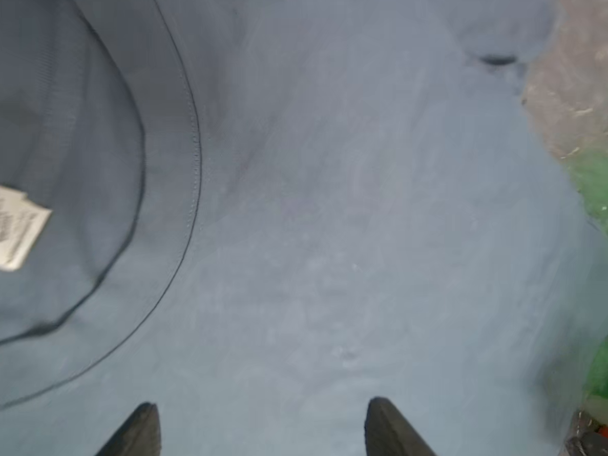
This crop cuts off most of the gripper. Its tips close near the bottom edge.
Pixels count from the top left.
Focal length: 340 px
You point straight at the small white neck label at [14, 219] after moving 9 centimetres to the left and 3 centimetres up.
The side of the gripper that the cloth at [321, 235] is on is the right.
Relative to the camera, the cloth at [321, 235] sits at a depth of 20 centimetres.
